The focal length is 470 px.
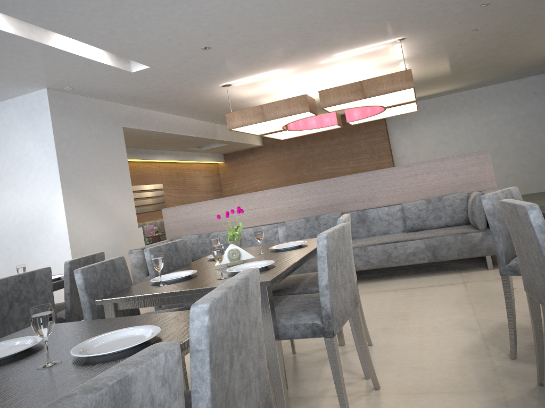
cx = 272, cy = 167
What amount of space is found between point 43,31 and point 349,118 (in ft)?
16.3

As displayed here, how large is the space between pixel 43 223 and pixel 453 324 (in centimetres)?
425

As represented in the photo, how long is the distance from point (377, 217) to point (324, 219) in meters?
0.54

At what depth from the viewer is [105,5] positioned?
341 centimetres

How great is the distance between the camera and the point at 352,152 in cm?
1094

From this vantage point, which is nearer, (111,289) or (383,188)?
(111,289)

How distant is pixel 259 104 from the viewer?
803 centimetres

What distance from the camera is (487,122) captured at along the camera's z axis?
34.4 feet

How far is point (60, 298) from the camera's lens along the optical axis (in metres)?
5.03

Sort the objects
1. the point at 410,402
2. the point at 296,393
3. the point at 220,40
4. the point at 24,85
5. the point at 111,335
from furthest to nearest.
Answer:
the point at 24,85 → the point at 220,40 → the point at 296,393 → the point at 410,402 → the point at 111,335

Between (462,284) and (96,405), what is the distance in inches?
142

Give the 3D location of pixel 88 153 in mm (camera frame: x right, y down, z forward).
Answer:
(-2165, -162, 5523)

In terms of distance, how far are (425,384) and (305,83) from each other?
17.8 feet

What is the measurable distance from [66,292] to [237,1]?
8.05 feet

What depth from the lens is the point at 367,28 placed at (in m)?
4.98

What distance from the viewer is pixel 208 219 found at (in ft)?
18.4

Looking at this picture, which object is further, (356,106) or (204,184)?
(204,184)

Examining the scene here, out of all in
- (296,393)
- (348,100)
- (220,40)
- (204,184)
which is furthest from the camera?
(204,184)

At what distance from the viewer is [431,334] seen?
8.78 feet

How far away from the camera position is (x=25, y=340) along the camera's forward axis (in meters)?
1.37

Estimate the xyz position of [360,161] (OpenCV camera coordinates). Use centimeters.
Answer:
(204, -12, 1087)

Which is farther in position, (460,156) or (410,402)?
(460,156)

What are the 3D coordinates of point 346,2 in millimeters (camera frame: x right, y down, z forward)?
(656, -1457, 4156)
